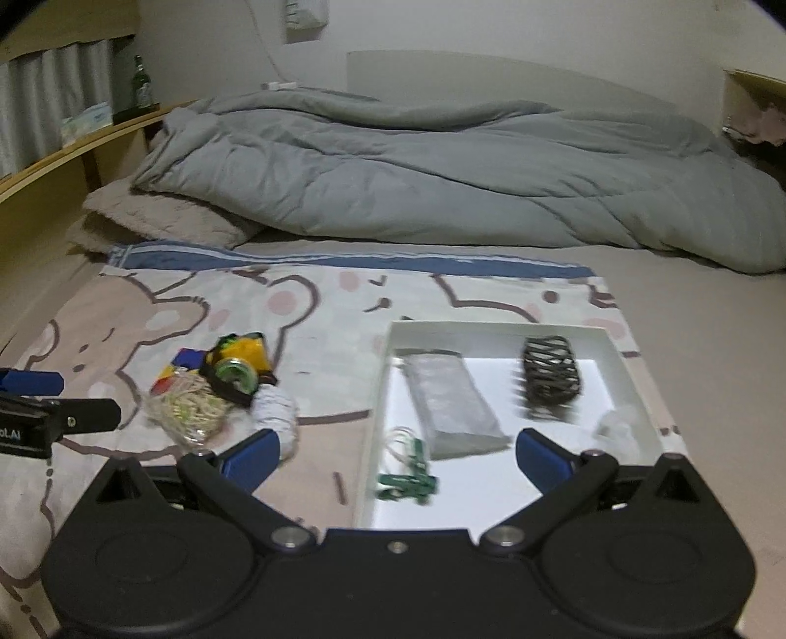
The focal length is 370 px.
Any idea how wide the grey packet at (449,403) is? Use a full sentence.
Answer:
The grey packet at (449,403) is roughly 0.069 metres across.
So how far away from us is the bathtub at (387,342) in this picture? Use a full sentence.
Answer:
I can't see the bathtub here.
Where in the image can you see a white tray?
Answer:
(579,442)
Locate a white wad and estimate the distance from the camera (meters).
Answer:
(619,428), 0.305 metres
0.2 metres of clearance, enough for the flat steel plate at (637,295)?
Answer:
No flat steel plate in view, so I can't say.
